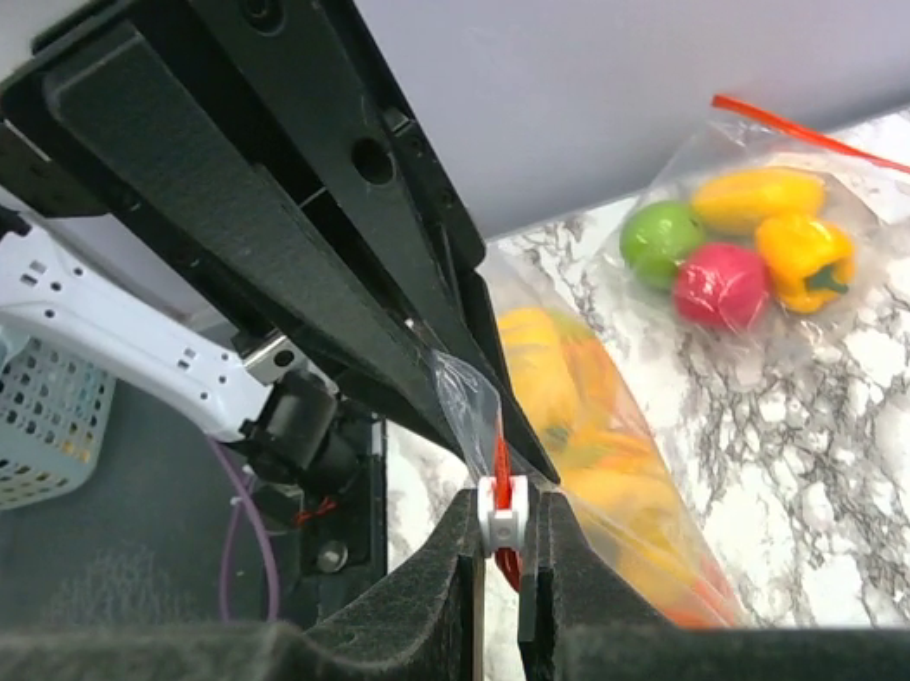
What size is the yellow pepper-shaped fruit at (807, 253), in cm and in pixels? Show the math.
Actual size ≈ 8.1 cm
Opposite edges: (791, 214), (828, 302)
Size in pixels = √((828 - 791)² + (302 - 214)²) = 95 px
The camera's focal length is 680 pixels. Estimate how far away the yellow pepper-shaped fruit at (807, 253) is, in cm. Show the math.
Distance = focal length · actual size / size in pixels = 680 · 8.1 / 95 = 58.0 cm
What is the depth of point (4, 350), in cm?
66.7
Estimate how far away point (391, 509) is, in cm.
63.8
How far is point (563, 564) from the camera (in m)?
0.099
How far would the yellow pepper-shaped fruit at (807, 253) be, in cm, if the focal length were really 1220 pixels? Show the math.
Distance = focal length · actual size / size in pixels = 1220 · 8.1 / 95 = 104.0 cm
